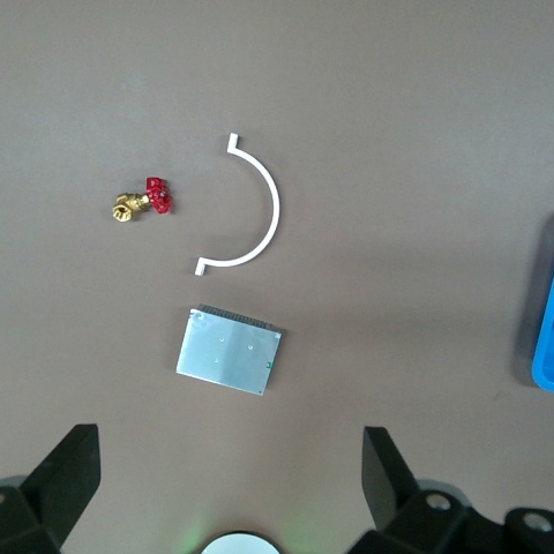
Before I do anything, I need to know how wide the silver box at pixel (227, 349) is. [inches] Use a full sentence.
Measured across, the silver box at pixel (227, 349) comes to 5.1 in.
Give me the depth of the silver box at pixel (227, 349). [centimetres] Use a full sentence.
In this image, the depth of the silver box at pixel (227, 349) is roughly 63.2 cm.
